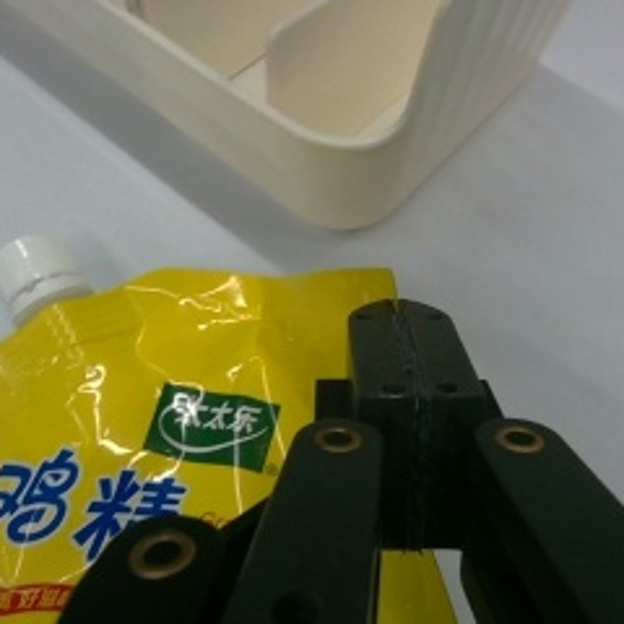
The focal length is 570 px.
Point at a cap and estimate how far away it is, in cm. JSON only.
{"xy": [37, 271], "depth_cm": 14.5}
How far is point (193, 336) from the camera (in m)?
0.16
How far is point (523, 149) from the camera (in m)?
0.21
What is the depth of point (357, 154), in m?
0.14
